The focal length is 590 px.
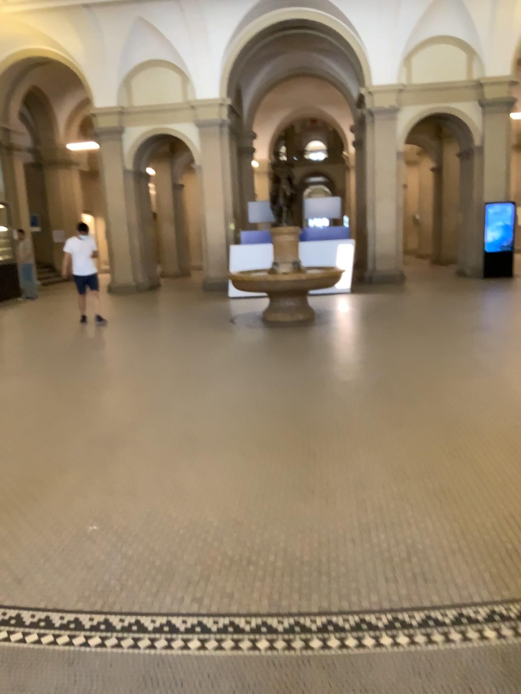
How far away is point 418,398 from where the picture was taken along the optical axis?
15.9ft

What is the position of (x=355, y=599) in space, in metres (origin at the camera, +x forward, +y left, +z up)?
(2.31, -0.37, -1.00)

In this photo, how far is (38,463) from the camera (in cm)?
386

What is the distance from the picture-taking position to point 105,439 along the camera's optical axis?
4.26m

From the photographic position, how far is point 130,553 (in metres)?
2.72

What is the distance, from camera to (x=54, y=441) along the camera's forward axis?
4.25m

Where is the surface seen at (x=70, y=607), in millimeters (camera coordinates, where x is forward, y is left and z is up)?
(2354, 768, -1056)

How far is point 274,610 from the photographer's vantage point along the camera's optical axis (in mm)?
2260

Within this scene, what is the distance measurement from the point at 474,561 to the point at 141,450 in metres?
2.31

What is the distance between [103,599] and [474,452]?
241 centimetres

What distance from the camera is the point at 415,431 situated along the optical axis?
4.14m

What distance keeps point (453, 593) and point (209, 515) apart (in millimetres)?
1275

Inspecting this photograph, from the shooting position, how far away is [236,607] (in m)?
2.28

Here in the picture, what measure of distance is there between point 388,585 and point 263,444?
1.74 m

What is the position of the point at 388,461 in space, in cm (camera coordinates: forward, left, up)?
(364, -79, -72)

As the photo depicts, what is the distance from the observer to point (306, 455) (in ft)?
12.5

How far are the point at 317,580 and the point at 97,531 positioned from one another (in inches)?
46.0
